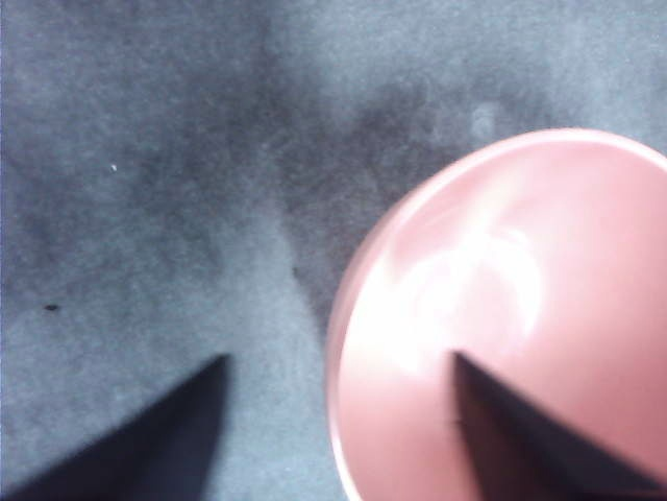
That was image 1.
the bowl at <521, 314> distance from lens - 0.17 m
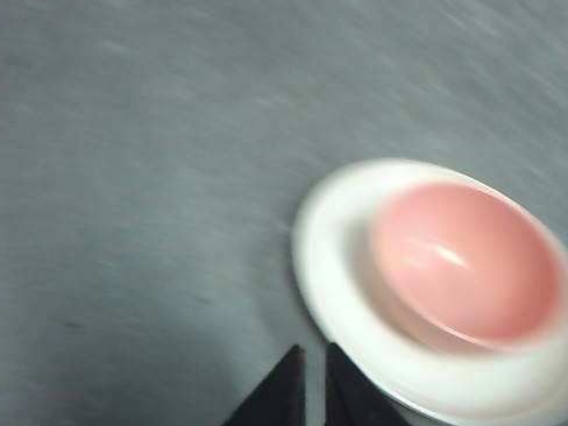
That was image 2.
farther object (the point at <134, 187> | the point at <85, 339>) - The point at <134, 187>
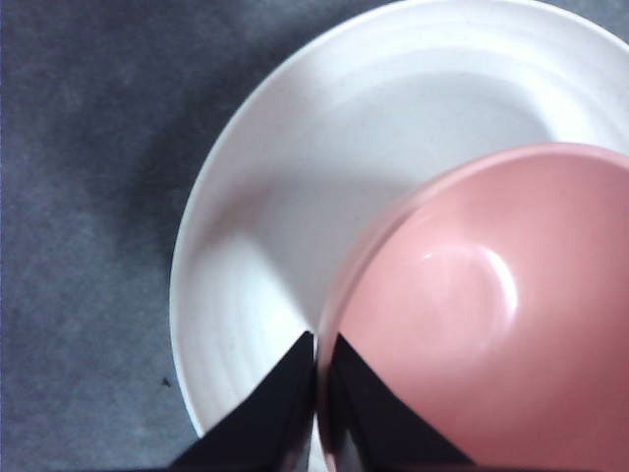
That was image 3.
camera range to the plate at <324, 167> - 0.16 m
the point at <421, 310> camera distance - 0.16 m
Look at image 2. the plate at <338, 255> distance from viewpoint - 0.36 m
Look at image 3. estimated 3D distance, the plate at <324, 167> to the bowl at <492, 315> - 0.08 m
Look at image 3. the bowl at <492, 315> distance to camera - 0.17 m
